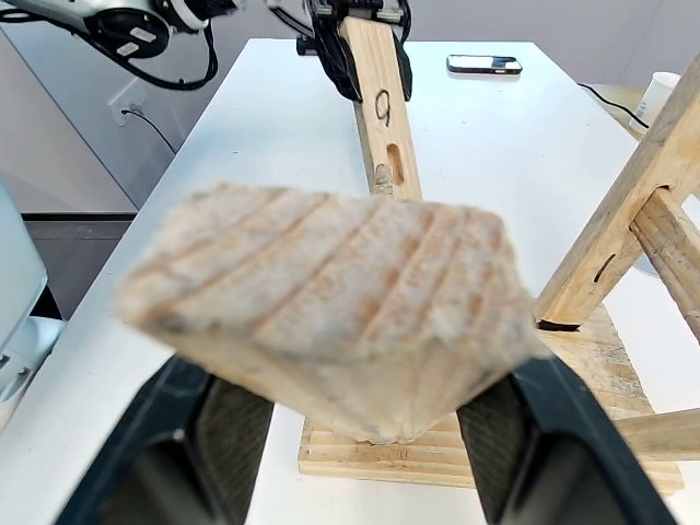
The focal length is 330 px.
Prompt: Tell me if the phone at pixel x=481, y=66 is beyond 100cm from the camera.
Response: no

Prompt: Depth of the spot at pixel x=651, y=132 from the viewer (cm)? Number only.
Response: 17.5

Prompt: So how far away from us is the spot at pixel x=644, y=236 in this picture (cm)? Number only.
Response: 18.6

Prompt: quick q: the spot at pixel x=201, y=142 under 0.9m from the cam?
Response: yes

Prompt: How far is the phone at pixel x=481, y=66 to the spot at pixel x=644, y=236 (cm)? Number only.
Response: 65.6

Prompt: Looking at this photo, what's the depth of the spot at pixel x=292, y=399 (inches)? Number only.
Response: 2.7

